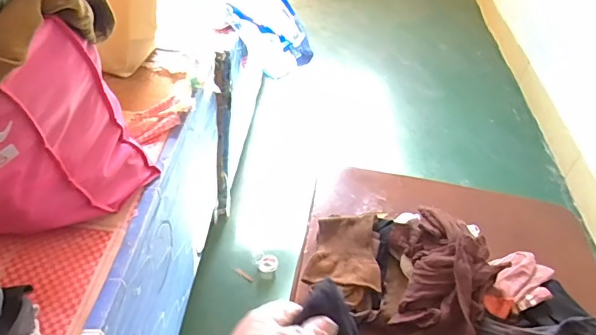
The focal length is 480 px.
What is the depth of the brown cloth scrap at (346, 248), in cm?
66.0
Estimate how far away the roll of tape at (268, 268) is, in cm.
121.1
